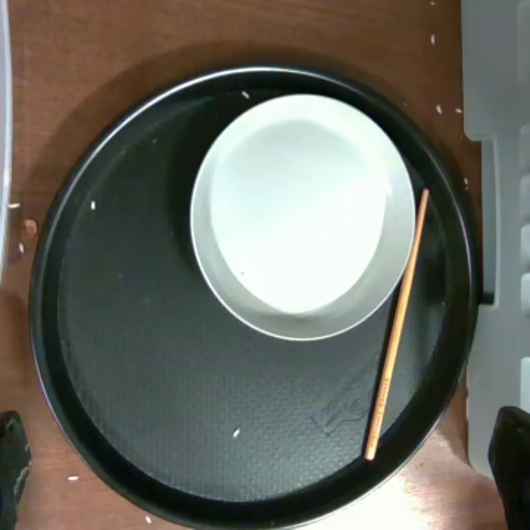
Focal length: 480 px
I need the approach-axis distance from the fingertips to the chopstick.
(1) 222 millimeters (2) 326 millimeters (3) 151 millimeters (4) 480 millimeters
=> 2
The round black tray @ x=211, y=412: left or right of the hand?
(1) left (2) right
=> 1
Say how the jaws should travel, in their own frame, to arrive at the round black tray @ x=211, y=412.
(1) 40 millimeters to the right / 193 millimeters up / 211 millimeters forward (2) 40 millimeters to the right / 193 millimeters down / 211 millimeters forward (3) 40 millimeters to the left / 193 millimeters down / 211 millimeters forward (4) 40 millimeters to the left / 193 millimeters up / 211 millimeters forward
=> 3
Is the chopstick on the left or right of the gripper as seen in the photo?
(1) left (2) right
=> 2
